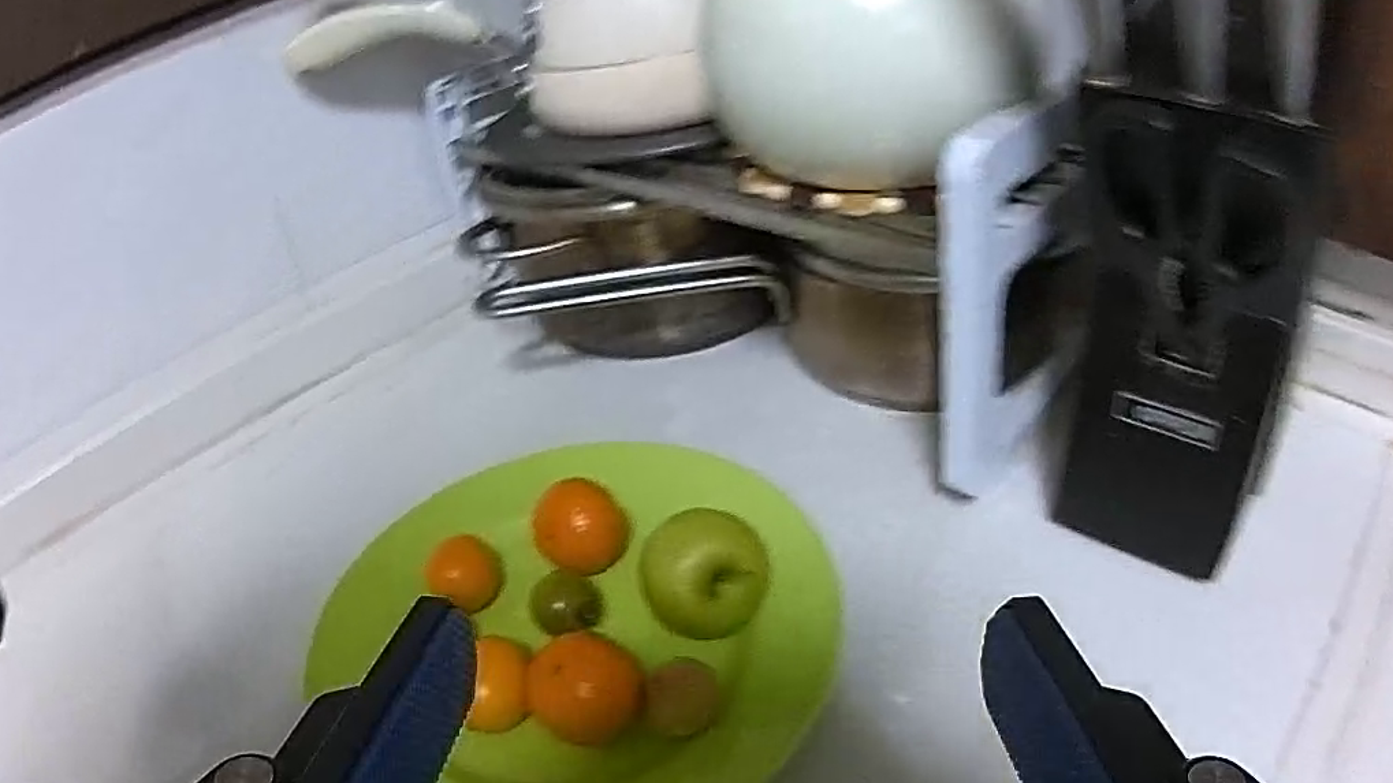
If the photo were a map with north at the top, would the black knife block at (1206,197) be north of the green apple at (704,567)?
Yes
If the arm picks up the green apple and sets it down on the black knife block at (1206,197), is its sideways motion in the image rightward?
Yes
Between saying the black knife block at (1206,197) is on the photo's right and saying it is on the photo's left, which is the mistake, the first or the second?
The second
